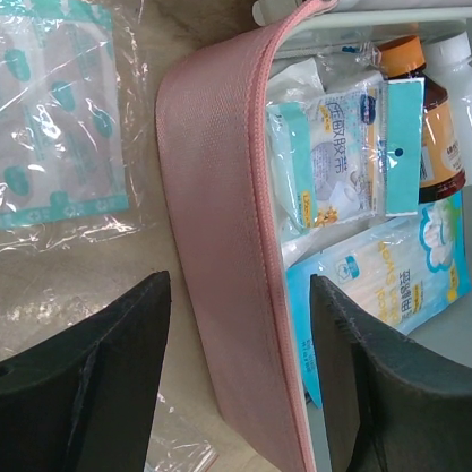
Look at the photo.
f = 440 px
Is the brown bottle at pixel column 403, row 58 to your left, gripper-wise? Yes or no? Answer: no
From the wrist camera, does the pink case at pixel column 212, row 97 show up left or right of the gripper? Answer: left
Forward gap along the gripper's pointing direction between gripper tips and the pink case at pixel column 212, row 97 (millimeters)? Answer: 58 mm
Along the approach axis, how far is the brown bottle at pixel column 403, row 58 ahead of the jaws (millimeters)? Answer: 151 mm
